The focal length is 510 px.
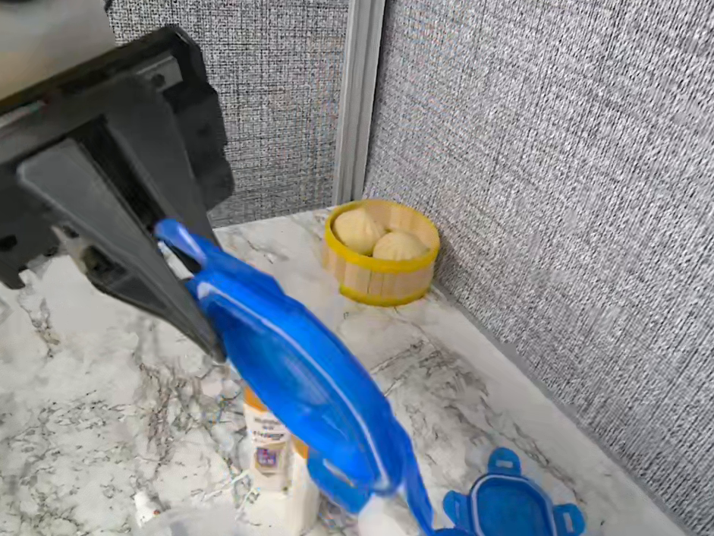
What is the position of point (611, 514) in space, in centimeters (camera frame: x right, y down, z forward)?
(24.6, 22.2, 46.8)

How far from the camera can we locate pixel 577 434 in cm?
54.0

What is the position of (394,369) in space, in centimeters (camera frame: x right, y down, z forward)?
(4.6, 11.4, 60.5)

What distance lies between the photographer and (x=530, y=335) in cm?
63.6

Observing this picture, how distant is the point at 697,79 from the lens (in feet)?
1.395

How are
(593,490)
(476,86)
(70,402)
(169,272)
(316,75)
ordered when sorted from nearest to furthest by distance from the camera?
(169,272) < (593,490) < (70,402) < (476,86) < (316,75)

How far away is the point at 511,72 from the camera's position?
616 millimetres

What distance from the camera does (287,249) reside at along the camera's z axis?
2.589 feet

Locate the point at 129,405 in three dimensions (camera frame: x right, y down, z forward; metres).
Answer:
(-0.231, 0.131, 0.532)

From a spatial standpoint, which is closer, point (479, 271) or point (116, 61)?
point (116, 61)

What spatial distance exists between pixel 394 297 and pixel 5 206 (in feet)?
1.801

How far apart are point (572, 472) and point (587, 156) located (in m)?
0.310

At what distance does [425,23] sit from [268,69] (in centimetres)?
23.8

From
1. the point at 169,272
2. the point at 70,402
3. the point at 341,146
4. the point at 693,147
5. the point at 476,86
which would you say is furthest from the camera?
the point at 341,146

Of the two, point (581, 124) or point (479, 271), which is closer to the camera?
point (581, 124)

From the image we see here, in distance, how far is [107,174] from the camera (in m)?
0.177

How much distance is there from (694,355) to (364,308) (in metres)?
0.388

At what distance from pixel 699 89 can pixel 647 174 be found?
0.079 meters

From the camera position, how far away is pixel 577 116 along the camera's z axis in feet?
1.770

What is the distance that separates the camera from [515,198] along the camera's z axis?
0.637 metres

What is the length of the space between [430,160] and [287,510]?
51.3 cm

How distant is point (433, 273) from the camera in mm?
714
